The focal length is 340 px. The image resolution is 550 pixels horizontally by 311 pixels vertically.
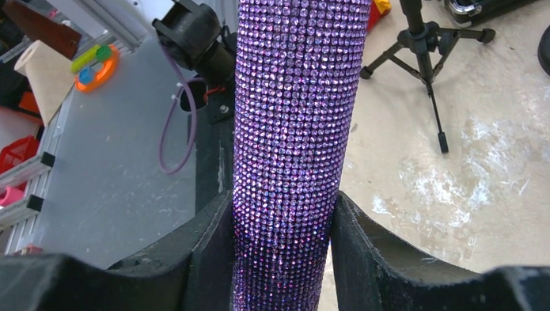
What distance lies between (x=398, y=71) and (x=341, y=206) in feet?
1.244

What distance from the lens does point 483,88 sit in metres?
0.384

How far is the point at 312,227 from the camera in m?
0.099

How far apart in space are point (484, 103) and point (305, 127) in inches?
14.09

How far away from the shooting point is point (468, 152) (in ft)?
1.181

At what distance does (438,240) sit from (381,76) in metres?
0.230

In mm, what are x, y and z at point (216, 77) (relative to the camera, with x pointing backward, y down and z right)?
(-581, -131, -98)

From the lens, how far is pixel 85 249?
0.587 meters

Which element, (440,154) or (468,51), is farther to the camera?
(468,51)

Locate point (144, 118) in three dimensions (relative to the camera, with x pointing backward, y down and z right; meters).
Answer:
(-0.685, -0.073, -0.257)

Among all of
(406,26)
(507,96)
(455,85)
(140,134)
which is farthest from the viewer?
(140,134)

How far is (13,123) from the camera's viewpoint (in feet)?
8.241

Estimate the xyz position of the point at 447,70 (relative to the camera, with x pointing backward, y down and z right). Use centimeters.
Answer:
(-41.7, -10.5, 21.4)

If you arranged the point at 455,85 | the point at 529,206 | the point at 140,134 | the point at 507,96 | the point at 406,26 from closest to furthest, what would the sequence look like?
the point at 529,206 → the point at 507,96 → the point at 455,85 → the point at 406,26 → the point at 140,134

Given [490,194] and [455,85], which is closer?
[490,194]

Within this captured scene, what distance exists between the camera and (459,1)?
0.408 meters

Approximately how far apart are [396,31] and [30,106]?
2366 millimetres

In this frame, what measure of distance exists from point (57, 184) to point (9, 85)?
157.3cm

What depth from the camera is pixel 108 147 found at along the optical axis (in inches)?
27.48

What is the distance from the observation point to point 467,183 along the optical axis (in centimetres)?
34.7

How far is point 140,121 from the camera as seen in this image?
0.685 metres

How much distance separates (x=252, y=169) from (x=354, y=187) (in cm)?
31.6
